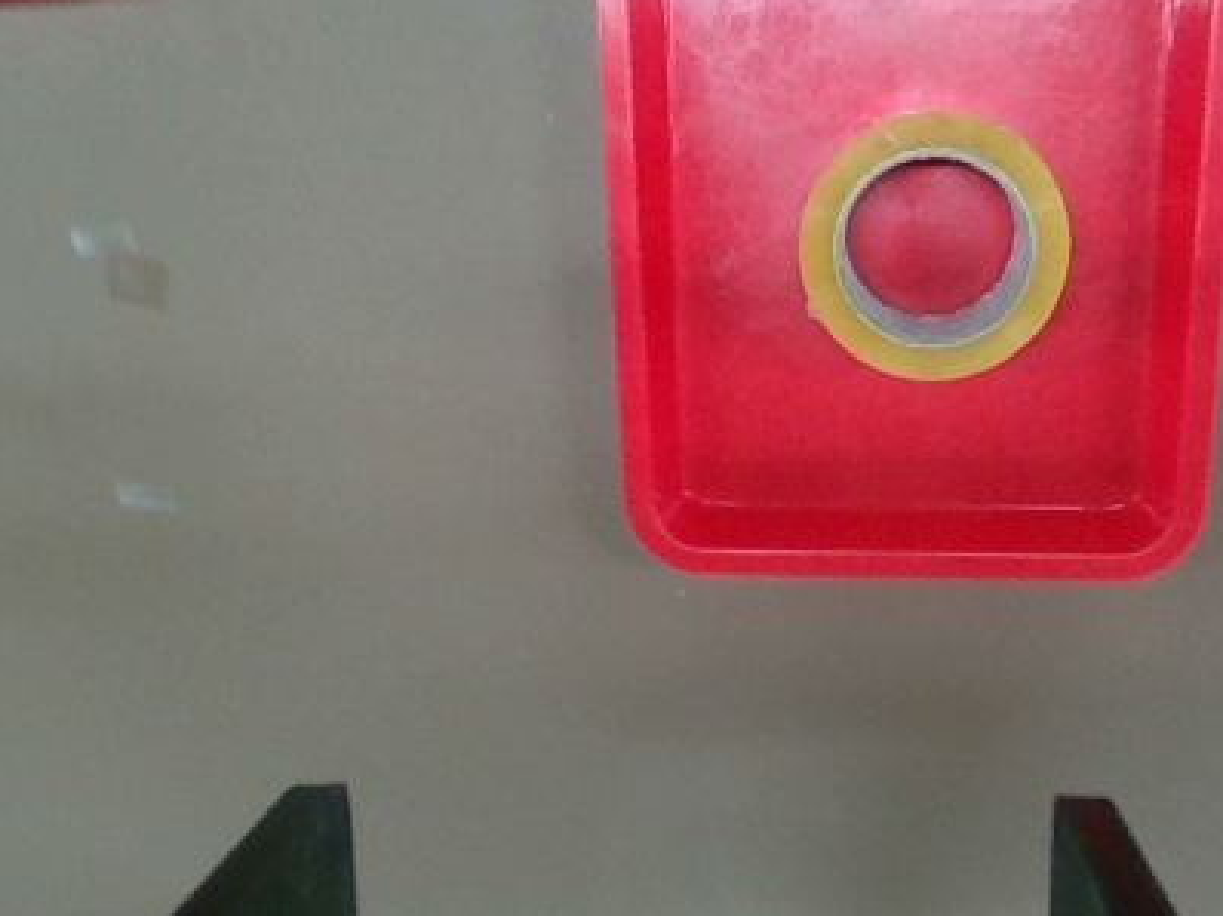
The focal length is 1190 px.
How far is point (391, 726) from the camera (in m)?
0.625
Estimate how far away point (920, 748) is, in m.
0.603
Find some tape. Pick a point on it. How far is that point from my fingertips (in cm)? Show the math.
Where the fingertips would meet: pixel (712, 822), depth ≈ 16.4 cm
Tape: pixel (917, 345), depth ≈ 52.9 cm
Forward = object depth - fingertip depth = 52.9 - 16.4 = 36.5 cm
Right of the fingertips ≈ 6.7 cm
Down from the fingertips ≈ -7.9 cm
Total distance = sqrt(forward^2 + right^2 + down^2) = sqrt(36.5^2 + 6.7^2 + (-7.9)^2) = 37.9 cm
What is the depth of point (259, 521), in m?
0.599
